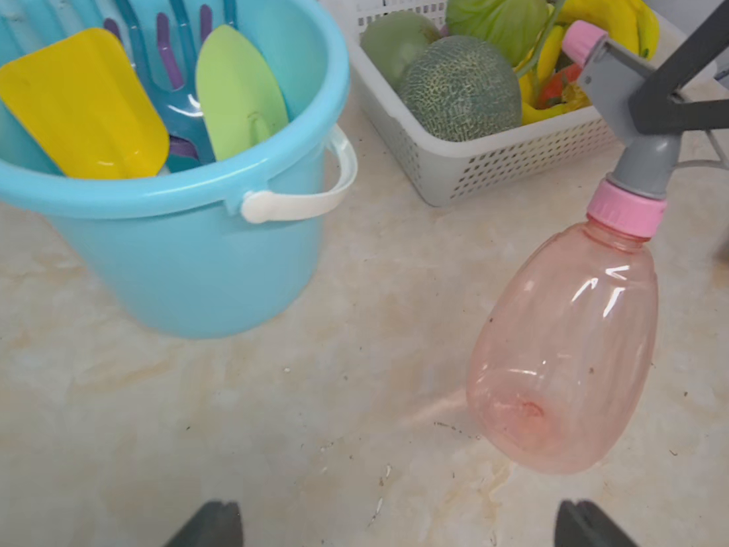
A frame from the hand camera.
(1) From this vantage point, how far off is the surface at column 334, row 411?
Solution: approximately 32.3 cm
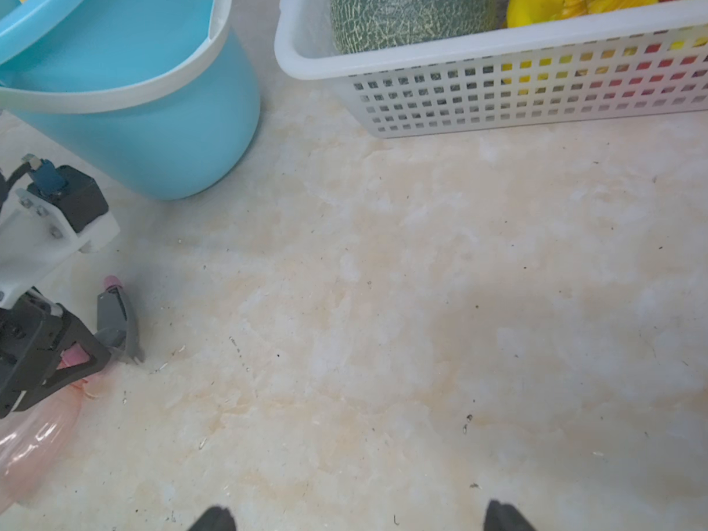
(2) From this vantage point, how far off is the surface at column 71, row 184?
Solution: approximately 26.0 cm
